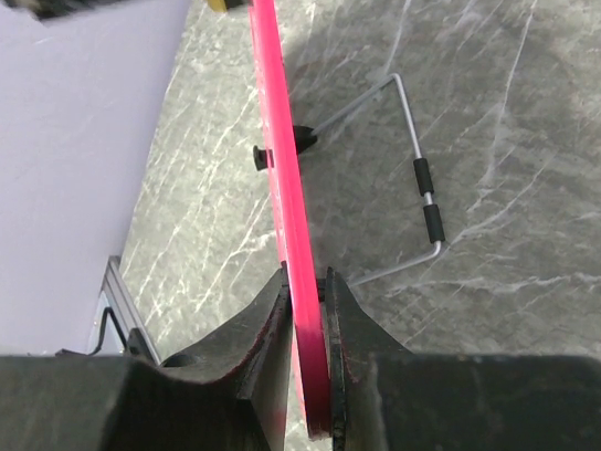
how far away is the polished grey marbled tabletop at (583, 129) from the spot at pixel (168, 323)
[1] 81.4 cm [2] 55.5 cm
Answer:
2
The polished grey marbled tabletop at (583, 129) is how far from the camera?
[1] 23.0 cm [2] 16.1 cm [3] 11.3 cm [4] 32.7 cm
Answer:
1
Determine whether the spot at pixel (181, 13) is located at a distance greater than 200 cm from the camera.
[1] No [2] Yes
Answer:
1
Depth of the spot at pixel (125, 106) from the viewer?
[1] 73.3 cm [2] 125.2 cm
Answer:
1
